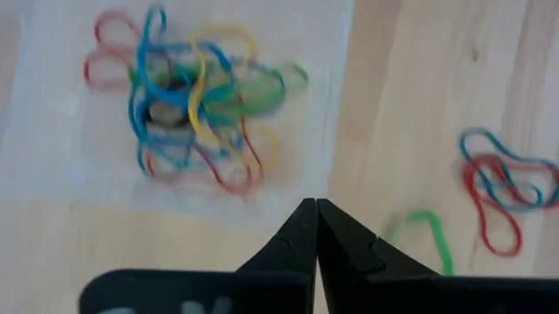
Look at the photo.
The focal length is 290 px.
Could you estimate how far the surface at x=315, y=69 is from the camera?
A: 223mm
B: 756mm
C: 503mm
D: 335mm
A

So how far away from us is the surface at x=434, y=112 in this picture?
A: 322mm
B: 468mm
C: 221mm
C

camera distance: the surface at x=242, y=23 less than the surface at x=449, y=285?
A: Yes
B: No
B

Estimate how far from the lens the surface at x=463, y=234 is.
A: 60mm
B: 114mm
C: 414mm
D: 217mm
D

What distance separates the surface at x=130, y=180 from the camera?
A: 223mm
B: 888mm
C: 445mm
A

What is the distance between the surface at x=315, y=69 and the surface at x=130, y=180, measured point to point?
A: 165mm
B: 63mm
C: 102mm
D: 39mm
A

